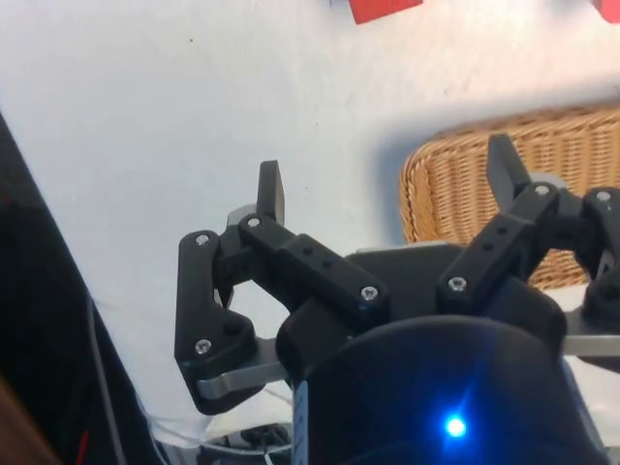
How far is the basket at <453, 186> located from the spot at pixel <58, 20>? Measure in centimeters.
Best guess: 36.6cm.

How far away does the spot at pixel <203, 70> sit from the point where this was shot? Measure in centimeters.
Looks like 49.0cm.

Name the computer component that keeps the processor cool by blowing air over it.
The CPU fan

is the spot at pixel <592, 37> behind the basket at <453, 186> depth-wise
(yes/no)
no

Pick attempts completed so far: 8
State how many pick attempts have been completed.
8 pick attempts

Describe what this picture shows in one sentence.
A wrist camera looks down past an open black gripper with a glowing blue light at a white surface holding a wicker basket and partly visible red objects.

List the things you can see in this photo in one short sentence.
A black robot gripper, a wicker basket, two red objects, a white surface and some cables are in view.

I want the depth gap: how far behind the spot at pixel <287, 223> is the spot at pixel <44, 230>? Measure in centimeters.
Something like 95.8cm.

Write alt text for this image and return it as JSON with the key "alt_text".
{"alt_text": "An open black robot gripper above a white surface, with a woven basket on the right and red objects at the top edge."}

